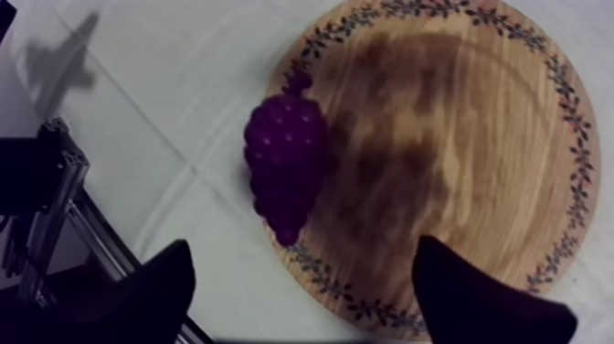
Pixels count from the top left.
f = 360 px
how far away is the board at column 456, row 137 from the spot at pixel column 533, row 277
(in centimeters) 13.9
Depth reading at the board at column 456, row 137? (in centimeters) 27.1
Give the 3D distance separating the spot at pixel column 125, row 241 and the spot at pixel column 228, row 132. (in centimeters) 17.9
How far is the spot at pixel column 125, row 241 from me, looking through this camera? (in centimeters) 35.1
the camera and the spot at pixel column 228, row 132 more than 10 cm apart? yes
Is it more than 22 cm from the camera to the spot at pixel column 130, row 134? yes
